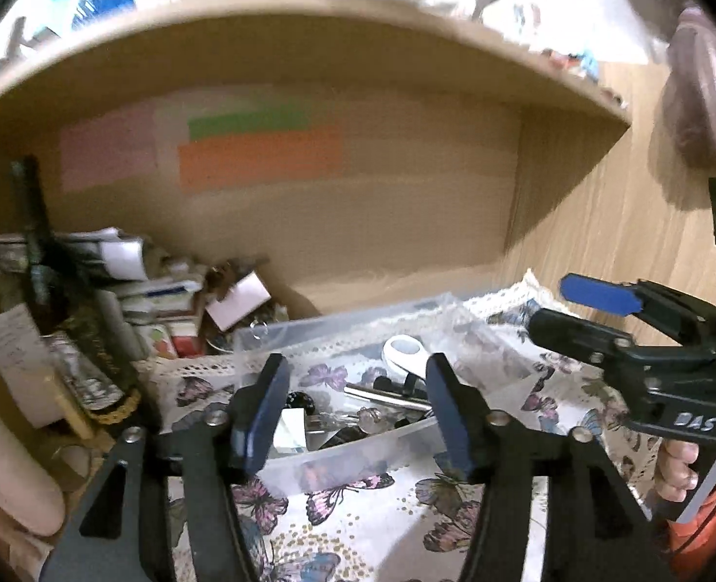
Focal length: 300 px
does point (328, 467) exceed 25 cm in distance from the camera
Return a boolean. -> false
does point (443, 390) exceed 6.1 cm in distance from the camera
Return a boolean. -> true
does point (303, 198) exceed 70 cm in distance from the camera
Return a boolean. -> false
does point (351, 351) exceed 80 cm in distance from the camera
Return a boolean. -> false
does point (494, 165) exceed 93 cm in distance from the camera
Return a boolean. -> false
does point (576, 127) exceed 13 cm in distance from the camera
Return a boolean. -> true
